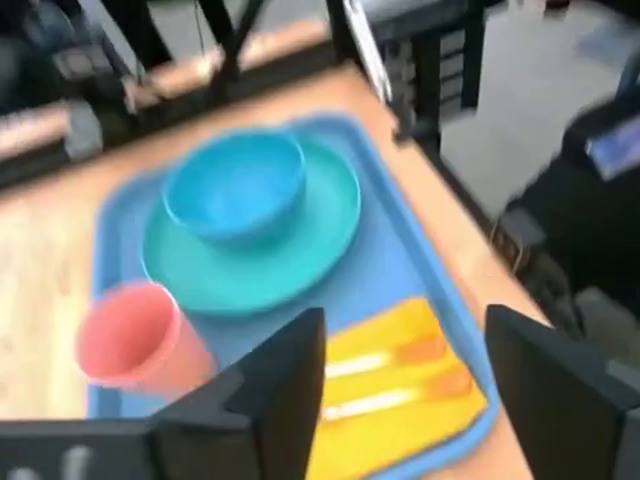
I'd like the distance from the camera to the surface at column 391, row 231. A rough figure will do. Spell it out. Forty-nine centimetres
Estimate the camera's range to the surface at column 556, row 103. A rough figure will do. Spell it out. One hundred fifty-nine centimetres
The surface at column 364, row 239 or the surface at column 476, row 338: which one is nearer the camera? The surface at column 476, row 338
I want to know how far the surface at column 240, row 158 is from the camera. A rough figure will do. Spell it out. Fifty-one centimetres
